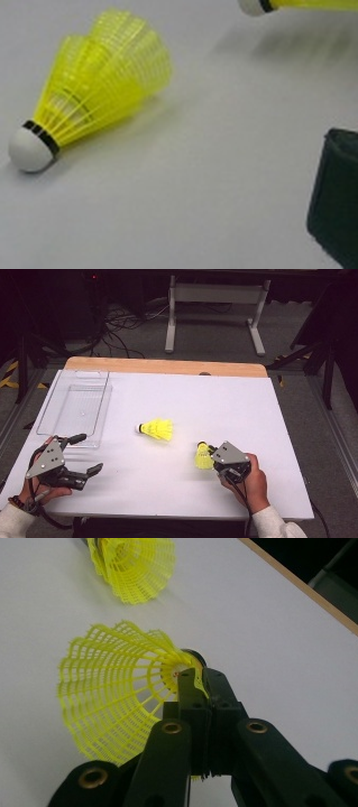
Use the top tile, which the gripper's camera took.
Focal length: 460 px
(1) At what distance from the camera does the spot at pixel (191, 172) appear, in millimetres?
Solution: approximately 259 millimetres
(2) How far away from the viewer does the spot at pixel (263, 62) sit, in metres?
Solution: approximately 0.358 metres
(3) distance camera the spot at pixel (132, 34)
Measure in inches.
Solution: approximately 11.1 inches
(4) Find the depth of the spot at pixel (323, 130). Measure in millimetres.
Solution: approximately 288 millimetres
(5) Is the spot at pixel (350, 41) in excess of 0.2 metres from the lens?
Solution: yes
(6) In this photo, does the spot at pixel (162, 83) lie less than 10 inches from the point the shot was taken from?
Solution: no
